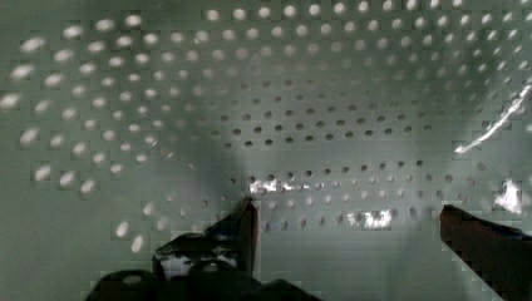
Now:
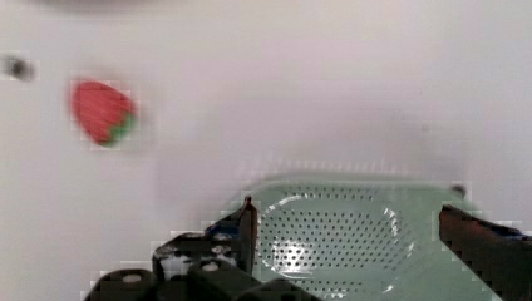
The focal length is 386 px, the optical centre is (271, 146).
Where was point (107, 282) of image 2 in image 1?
on the gripper
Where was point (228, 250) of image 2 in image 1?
on the gripper
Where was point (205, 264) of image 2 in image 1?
on the gripper
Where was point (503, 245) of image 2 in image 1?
on the gripper
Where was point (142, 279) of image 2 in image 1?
on the gripper
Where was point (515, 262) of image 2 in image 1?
on the gripper
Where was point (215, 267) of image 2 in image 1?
on the gripper
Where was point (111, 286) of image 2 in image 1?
on the gripper
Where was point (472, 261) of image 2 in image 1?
on the gripper
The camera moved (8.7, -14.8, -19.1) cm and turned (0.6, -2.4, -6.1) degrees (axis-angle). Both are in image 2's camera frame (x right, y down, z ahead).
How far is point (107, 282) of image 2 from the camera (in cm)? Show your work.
In image 1: it moves with the camera, so can't triangulate
Estimated depth ≈ 9.6 cm
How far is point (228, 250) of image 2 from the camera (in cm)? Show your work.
In image 1: it moves with the camera, so can't triangulate
Estimated depth ≈ 11.4 cm
